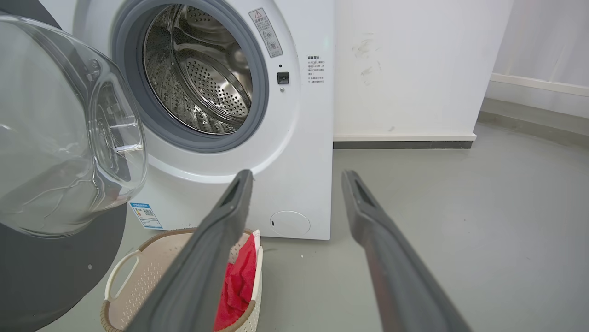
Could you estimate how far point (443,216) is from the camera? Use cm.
74.9
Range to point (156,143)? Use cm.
57.9
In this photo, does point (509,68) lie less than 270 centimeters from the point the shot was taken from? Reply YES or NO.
YES
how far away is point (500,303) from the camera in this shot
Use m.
0.510
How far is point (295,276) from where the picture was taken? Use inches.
24.4
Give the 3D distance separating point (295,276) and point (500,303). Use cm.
50.2
